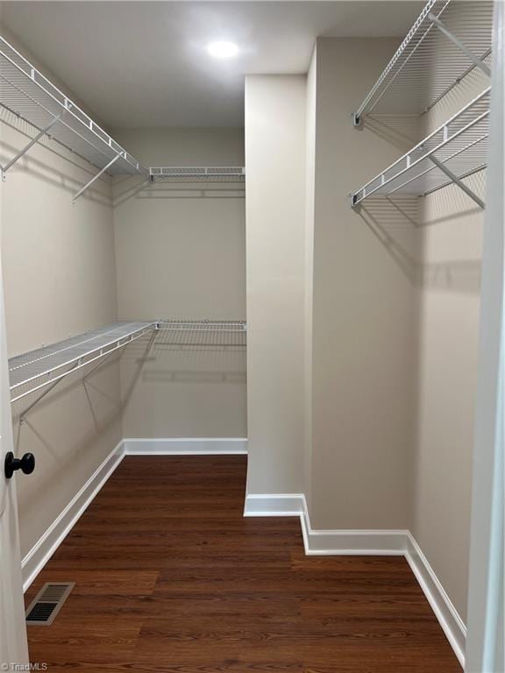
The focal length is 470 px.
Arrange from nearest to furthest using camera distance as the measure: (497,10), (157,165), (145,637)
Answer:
(497,10), (145,637), (157,165)

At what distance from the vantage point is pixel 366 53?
2.10 metres

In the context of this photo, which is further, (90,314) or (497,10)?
(90,314)

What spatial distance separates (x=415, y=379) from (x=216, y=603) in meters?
1.32

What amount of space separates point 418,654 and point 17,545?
1.46 m

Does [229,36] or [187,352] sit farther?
[187,352]

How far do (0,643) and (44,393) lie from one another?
1287 mm

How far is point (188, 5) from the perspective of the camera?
1781 millimetres

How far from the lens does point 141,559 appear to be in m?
2.33

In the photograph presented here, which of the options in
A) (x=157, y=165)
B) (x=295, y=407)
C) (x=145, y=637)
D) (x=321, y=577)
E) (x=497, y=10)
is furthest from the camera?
(x=157, y=165)

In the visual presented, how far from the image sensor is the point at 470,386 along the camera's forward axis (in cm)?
165

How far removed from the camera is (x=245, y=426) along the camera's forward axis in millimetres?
3662

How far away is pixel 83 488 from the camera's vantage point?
9.39ft

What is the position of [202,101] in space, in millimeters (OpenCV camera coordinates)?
(-297, -1410, 2840)

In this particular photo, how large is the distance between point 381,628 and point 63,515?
1.68 m

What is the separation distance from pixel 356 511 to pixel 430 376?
80 centimetres

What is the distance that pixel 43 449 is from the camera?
2301mm

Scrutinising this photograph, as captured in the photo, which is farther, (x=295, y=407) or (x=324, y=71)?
(x=295, y=407)

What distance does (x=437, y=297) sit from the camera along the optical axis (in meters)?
1.93

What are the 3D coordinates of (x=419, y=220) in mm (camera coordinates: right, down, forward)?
(756, -526, 2145)

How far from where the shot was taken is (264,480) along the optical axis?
2746mm

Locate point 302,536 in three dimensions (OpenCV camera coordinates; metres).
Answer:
(0.26, 1.06, 2.51)

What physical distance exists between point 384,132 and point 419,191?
329mm
